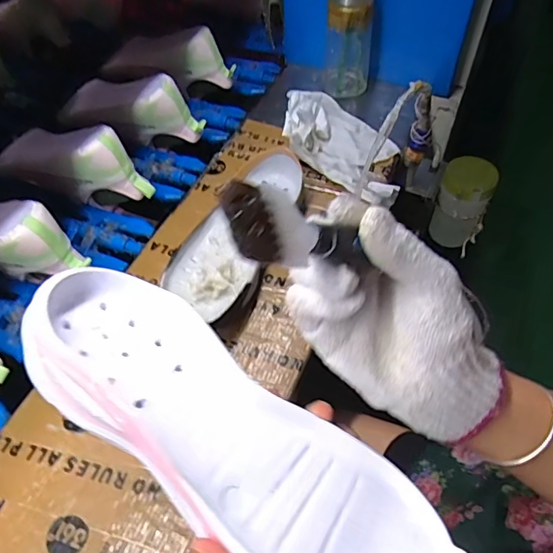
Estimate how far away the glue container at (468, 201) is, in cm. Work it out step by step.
Endpoints: (479, 157), (446, 248)
True span ≈ 13.6 cm
Apparent span = √((479 − 446)² + (248 − 157)²) = 97 px
Focal length ≈ 480 px
Distance from the camera = focal length × true span ÷ apparent span = 480 × 13.6 ÷ 97 = 67.3 cm
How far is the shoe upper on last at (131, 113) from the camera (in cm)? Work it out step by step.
Endpoints: (60, 123), (204, 120)
True span ≈ 21.5 cm
Apparent span = √((204 − 60)² + (123 − 120)²) = 144 px
Distance from the camera = focal length × true span ÷ apparent span = 480 × 21.5 ÷ 144 = 71.7 cm
